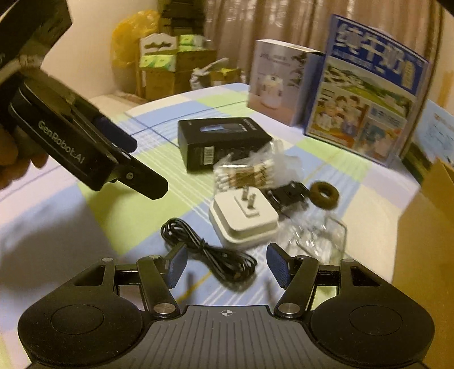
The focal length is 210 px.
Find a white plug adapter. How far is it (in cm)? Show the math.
Location: (243, 219)
Edge pixels: (212, 224), (275, 210)
Size in pixels = √((275 - 212)² + (224 - 210)²) = 65 px
Physical size ≈ 6.6 cm
Distance from the camera = focal length · physical size / size in pixels = 210 · 6.6 / 65 = 21.3 cm
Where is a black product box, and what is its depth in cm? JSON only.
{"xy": [205, 141], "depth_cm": 27.1}
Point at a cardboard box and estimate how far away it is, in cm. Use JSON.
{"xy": [286, 71], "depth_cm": 38.3}
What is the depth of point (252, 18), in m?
1.173
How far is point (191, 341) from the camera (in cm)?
4.4
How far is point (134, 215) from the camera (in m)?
0.222
